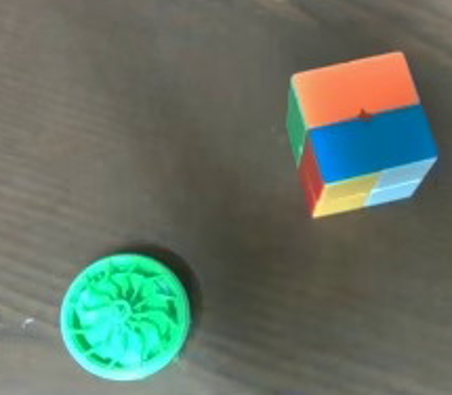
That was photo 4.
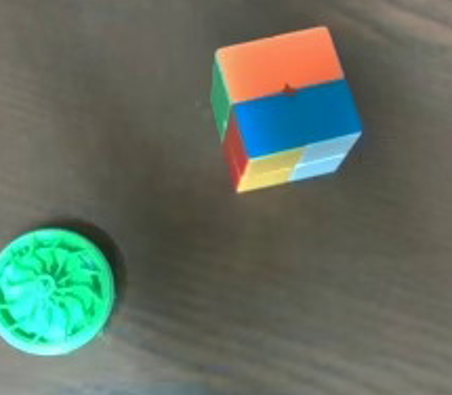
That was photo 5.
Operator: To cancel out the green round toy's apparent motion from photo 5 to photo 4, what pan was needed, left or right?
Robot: right
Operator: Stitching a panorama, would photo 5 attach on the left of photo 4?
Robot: no
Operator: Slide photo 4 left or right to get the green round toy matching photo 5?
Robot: left
